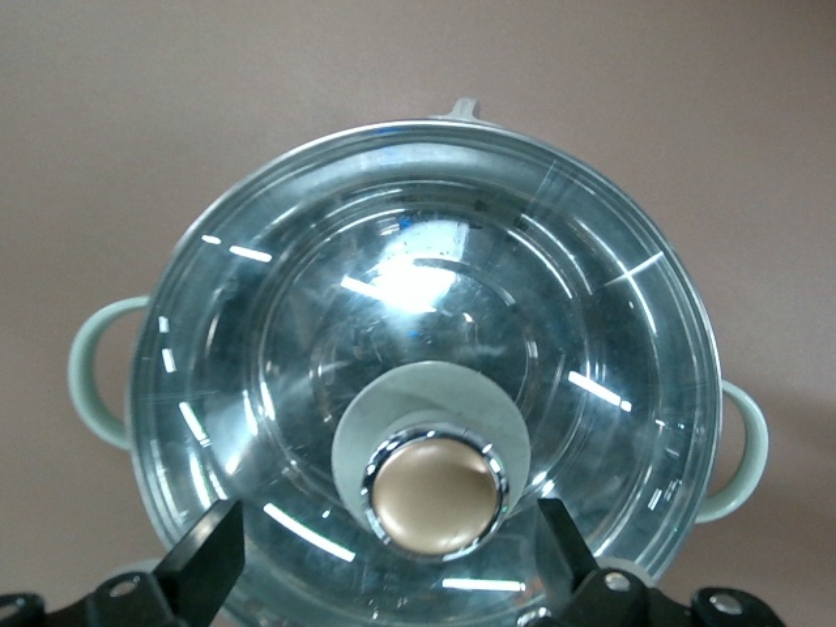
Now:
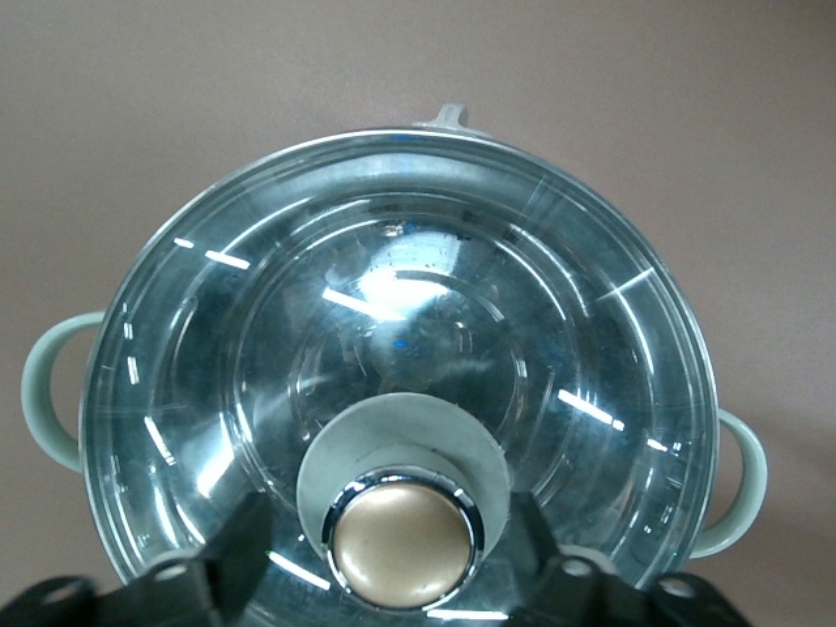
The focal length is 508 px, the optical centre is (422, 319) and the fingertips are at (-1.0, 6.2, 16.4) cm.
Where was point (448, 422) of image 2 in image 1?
[472, 388]
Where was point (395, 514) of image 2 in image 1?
[428, 469]
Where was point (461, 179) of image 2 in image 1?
[478, 166]
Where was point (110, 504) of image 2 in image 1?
[154, 482]
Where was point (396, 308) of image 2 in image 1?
[411, 295]
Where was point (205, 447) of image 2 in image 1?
[234, 430]
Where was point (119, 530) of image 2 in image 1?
[162, 505]
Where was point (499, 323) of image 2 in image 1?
[511, 307]
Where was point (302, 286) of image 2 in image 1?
[322, 276]
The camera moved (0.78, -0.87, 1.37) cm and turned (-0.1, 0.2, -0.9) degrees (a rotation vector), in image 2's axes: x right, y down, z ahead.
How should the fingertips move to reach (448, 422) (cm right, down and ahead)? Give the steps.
In image 1: (472, 388)
Lens distortion: small
With the camera's turn undone = (472, 388) rotated by (0.1, -0.2, 0.9) degrees = (469, 388)
Disparity in y = 388 − 422 = -34 px
Pixels from centre = 388 − 319 = 69 px
Depth = (focal length × move down − pixels from centre × move ahead) / disparity = (508 × (-0.87) − 69 × 1.37) / (-34) = (-441.96 − 94.53) / (-34) = -536.49 / (-34) = 15.8 cm
Right of the camera = (x − centre x) × depth / focal length = (448 − 422) × 15.8 / 508 = 0.8 cm
Down from the camera = (y − centre y) × depth / focal length = (422 − 319) × 15.8 / 508 = 3.2 cm
From the fingertips = (right, down, depth) − fingertips = (0.8, 3.2, 15.8) − (-1.0, 6.2, 16.4) = (1.8, -3.0, -0.6) cm
Between the fingers? no
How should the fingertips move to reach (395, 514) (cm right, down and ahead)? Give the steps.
In image 1: (428, 469)
Lens distortion: small
With the camera's turn undone = (428, 469) rotated by (0.1, -0.2, 0.9) degrees = (424, 468)
Disparity in y = 468 − 514 = -46 px
Pixels from centre = 468 − 319 = 149 px
Depth = (focal length × move down − pixels from centre × move ahead) / disparity = (508 × (-0.87) − 149 × 1.37) / (-46) = (-441.96 − 204.13) / (-46) = -646.09 / (-46) = 14.0 cm
Right of the camera = (x − centre x) × depth / focal length = (395 − 422) × 14.0 / 508 = -0.7 cm
Down from the camera = (y − centre y) × depth / focal length = (514 − 319) × 14.0 / 508 = 5.4 cm
From the fingertips = (right, down, depth) − fingertips = (-0.7, 5.4, 14.0) − (-1.0, 6.2, 16.4) = (0.3, -0.8, -2.4) cm
Between the fingers? maybe
